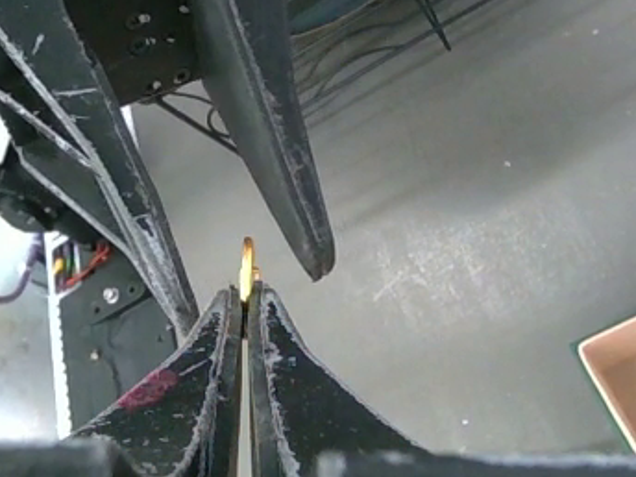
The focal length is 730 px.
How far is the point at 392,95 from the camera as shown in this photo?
556 millimetres

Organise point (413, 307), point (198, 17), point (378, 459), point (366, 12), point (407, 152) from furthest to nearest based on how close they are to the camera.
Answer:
point (366, 12), point (407, 152), point (413, 307), point (198, 17), point (378, 459)

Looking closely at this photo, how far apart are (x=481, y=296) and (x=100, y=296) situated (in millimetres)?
334

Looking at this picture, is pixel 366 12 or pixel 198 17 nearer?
pixel 198 17

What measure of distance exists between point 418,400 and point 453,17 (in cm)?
28.4

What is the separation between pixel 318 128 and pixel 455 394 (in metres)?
0.239

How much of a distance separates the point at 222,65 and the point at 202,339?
8.3cm

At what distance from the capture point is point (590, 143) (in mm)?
468

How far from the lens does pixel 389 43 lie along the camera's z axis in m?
0.575

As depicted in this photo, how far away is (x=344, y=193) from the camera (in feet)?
1.795

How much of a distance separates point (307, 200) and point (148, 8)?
6.8 cm

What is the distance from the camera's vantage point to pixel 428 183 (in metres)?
0.515

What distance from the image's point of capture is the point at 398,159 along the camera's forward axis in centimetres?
53.4

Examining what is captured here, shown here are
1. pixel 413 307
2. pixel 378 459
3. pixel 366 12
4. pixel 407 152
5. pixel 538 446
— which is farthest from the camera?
pixel 366 12

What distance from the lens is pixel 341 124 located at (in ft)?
1.872

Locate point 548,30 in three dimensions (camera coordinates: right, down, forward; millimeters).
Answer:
(160, -145, 510)

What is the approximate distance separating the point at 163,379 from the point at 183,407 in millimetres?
10

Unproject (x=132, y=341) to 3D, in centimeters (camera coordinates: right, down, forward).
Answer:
(-15.4, 8.4, 59.3)

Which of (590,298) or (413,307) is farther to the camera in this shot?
(413,307)

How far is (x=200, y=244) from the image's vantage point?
60.0 cm

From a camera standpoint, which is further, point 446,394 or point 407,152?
point 407,152

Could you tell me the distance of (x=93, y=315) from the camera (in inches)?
24.53

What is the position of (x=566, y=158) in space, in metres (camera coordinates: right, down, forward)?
(0.158, -0.052, 0.472)
